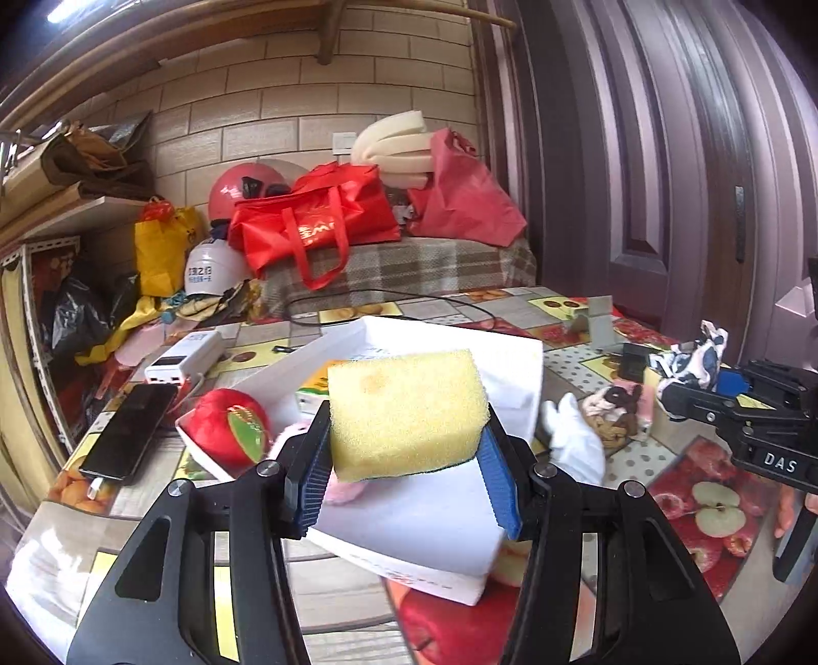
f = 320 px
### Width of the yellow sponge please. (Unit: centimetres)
5.5

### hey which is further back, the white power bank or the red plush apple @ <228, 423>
white power bank

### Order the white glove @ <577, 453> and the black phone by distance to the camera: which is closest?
white glove

